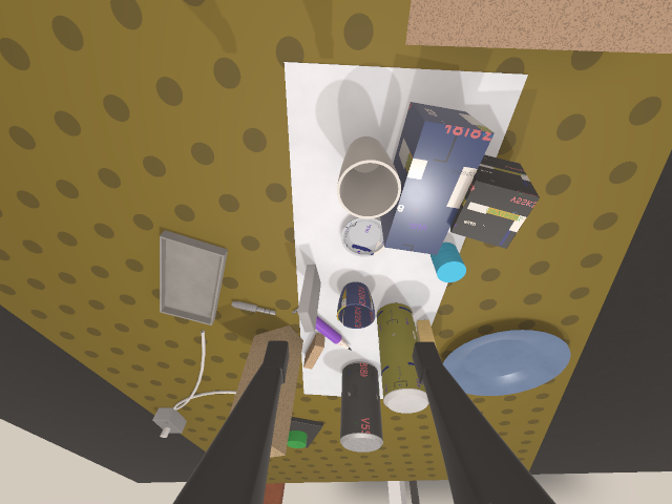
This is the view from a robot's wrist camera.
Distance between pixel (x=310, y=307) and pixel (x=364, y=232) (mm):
108
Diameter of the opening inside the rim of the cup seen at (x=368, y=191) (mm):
46
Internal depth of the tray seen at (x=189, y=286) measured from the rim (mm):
10
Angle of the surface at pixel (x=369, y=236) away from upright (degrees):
90
